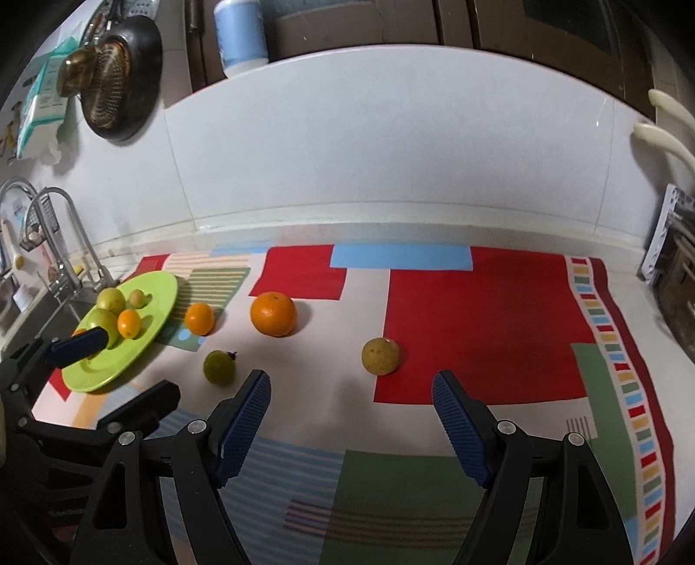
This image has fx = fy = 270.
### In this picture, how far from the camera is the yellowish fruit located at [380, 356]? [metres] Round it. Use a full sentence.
The yellowish fruit located at [380, 356] sits 0.18 metres from the camera.

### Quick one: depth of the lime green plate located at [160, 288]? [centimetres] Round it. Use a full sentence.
The range from the camera to the lime green plate located at [160, 288] is 30 centimetres.

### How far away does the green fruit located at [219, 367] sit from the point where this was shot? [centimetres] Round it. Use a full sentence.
The estimated depth of the green fruit located at [219, 367] from the camera is 18 centimetres.

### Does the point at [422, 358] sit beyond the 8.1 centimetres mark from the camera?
yes

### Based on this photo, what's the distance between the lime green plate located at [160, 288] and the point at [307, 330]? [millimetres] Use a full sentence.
A string stretched from the lime green plate located at [160, 288] to the point at [307, 330] would measure 234 millimetres.

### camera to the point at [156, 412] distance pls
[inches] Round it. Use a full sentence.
The camera sees the point at [156, 412] at a depth of 4 inches.

